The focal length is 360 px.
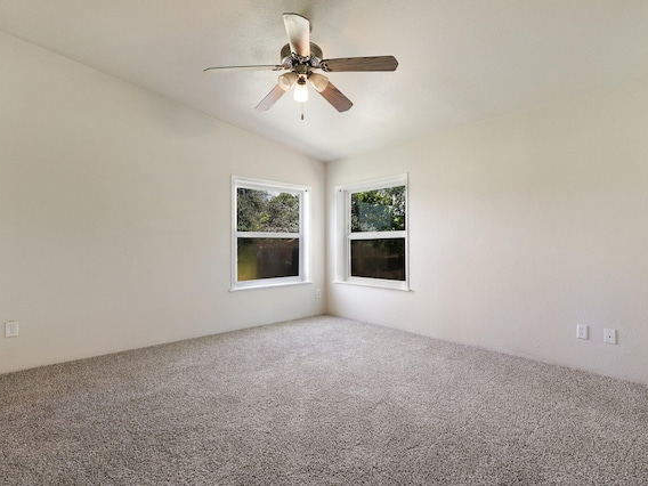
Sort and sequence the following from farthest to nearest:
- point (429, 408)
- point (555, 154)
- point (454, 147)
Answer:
point (454, 147), point (555, 154), point (429, 408)

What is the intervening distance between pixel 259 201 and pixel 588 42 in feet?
11.2

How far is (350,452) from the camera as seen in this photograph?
1731 mm

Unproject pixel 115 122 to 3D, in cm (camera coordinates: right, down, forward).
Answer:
(-193, -112, 333)

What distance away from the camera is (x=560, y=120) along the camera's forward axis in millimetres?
2852

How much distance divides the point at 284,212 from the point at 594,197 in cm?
329

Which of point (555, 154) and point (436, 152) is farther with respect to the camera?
point (436, 152)

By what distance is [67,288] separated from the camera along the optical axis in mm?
3101

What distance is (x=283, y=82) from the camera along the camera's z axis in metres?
2.38

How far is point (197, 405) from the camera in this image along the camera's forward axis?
2246 millimetres

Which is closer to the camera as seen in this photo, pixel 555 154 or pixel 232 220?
pixel 555 154

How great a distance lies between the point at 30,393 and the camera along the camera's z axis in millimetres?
2451

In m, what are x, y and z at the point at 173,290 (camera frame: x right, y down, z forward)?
(-1.55, 0.49, 3.70)

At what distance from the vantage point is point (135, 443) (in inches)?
71.9

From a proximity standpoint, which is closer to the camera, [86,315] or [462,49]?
[462,49]

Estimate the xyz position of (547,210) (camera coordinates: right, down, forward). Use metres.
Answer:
(1.87, -0.27, 2.95)

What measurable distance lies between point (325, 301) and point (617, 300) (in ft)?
10.7

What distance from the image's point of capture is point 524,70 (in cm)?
250

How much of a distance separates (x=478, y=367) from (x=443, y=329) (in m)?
0.84

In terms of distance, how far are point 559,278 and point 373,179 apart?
88.9 inches

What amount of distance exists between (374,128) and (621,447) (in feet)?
10.2

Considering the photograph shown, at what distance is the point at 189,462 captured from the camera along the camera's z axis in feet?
5.45

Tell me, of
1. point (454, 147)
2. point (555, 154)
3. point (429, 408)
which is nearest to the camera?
point (429, 408)
